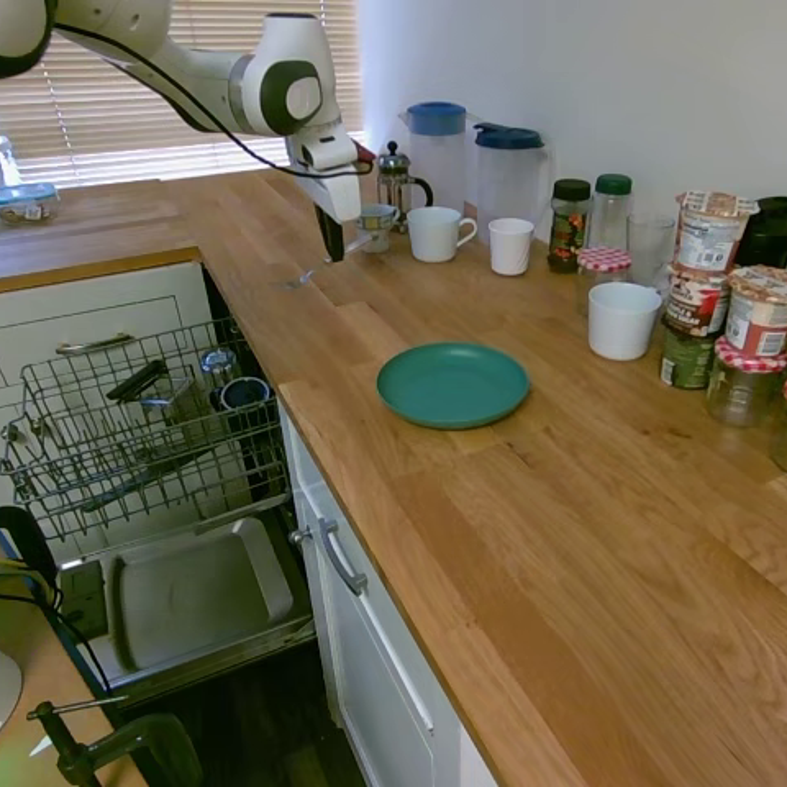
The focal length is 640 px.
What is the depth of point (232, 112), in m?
0.784
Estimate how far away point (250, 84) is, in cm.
75.7
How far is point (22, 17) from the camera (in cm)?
43.1
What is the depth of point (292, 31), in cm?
79.1
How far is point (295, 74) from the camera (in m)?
0.772
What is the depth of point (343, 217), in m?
0.901
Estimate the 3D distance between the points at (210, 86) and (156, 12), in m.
0.203
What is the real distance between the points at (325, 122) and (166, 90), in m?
0.201
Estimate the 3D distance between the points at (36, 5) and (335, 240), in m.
0.577
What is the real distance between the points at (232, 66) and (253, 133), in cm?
7.8
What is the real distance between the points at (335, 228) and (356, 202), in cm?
10.5
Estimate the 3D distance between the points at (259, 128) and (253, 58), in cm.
7.9
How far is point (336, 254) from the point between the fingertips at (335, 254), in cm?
1.2
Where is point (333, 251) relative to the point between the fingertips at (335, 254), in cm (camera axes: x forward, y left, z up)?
-1.9, -0.1, 0.1
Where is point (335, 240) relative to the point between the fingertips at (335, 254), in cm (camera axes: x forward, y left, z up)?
-3.3, -0.6, 1.6
